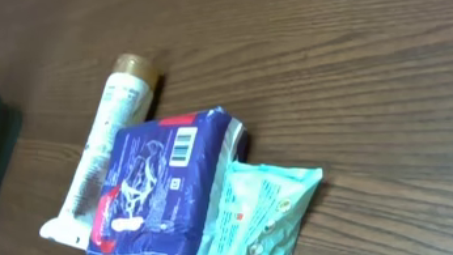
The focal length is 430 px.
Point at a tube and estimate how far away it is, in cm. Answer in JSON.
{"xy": [132, 79], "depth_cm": 42.1}
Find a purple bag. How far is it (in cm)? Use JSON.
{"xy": [173, 152], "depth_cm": 33.5}
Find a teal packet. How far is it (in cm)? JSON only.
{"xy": [266, 191], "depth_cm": 31.0}
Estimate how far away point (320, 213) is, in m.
0.313
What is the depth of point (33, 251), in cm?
50.6
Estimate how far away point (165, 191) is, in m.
0.326
